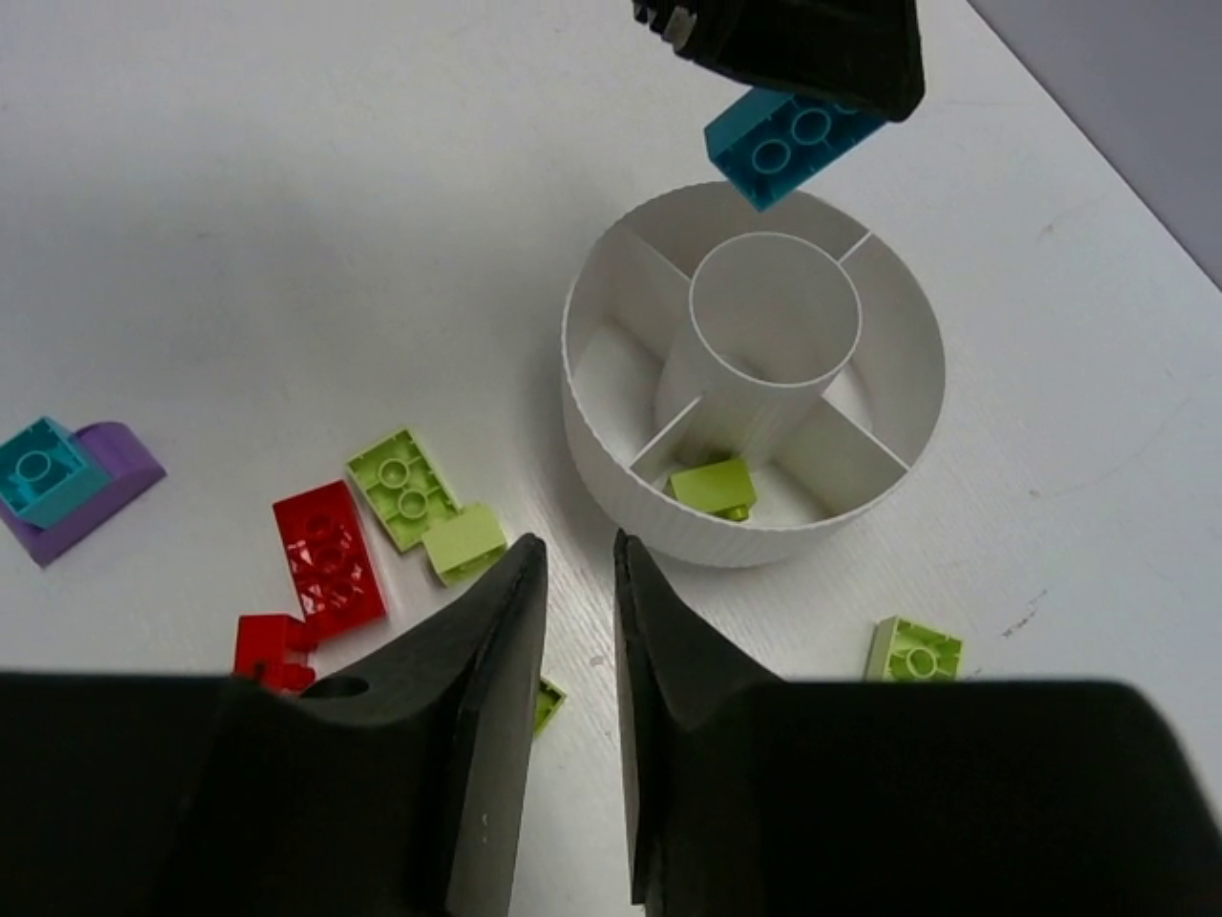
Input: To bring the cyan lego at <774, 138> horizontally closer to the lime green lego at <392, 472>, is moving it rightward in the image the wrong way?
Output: yes
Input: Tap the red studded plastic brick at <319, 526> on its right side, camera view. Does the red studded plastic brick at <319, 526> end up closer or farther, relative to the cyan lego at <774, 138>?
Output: farther
